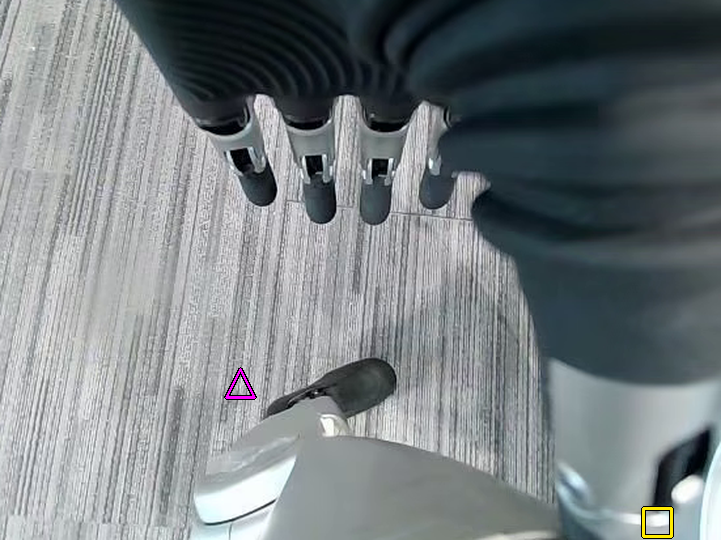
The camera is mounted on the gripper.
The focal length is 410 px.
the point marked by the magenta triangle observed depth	53.0 centimetres
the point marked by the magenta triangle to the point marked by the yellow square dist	51.1 centimetres
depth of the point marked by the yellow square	7.6 centimetres
